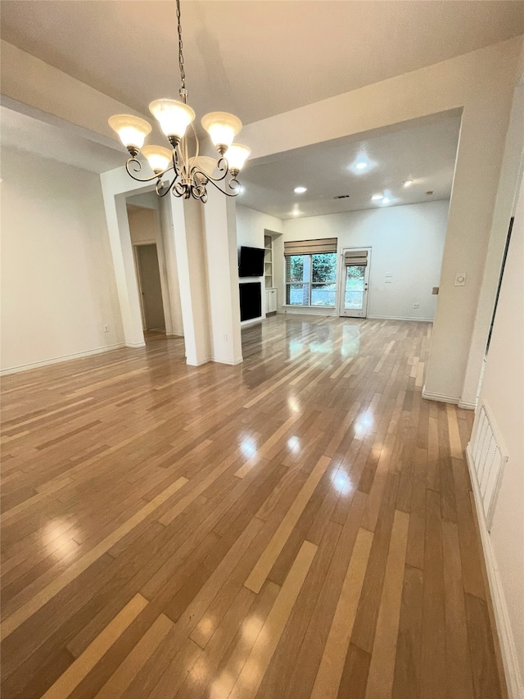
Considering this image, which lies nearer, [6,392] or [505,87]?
[505,87]

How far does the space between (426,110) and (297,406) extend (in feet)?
9.81

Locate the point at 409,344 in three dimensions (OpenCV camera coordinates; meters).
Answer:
(2.95, -0.10, 5.24)

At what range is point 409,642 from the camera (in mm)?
1007

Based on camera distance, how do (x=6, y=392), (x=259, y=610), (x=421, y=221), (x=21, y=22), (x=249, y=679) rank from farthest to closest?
(x=421, y=221) > (x=6, y=392) > (x=21, y=22) > (x=259, y=610) > (x=249, y=679)

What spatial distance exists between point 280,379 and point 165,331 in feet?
13.8

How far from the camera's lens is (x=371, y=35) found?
6.57ft

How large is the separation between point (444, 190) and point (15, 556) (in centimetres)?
856

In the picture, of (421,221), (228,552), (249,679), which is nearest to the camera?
(249,679)

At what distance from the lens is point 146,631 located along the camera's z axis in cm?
105

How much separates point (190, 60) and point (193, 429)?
125 inches

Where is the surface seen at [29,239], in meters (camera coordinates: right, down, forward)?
(-3.53, -1.67, 3.99)

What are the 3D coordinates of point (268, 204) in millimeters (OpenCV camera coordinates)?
(162, -3834, 6949)

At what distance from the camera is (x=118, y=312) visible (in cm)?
534

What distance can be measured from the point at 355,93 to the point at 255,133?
112 cm

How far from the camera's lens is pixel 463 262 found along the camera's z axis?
2521mm

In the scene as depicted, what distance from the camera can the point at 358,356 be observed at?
4.56 m

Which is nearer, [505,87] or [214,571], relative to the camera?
[214,571]

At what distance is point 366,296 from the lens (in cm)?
810

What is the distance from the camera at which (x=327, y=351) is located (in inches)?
191

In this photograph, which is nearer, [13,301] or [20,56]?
[20,56]

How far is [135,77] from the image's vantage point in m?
2.41

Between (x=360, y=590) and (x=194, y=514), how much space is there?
941mm
